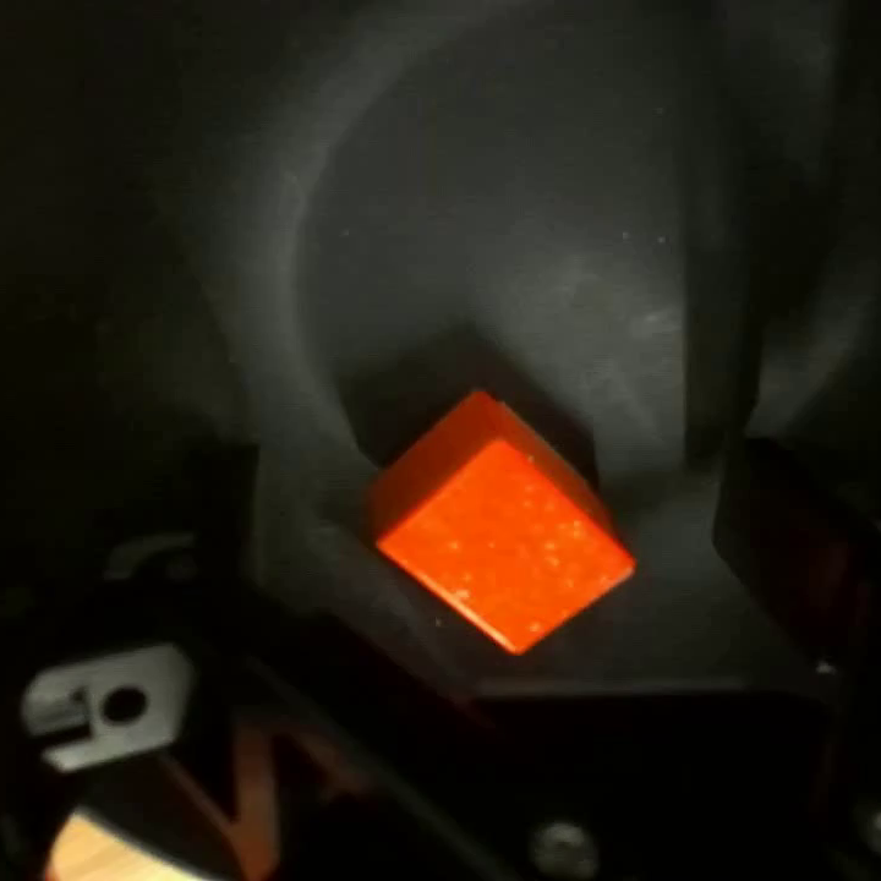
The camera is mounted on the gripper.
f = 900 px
- What's the range from the camera to the red block? (Unit: m) Roughly is fine.
= 0.14
- What's the grasp width for the red block? (Unit: m) Roughly is fine.
= 0.04
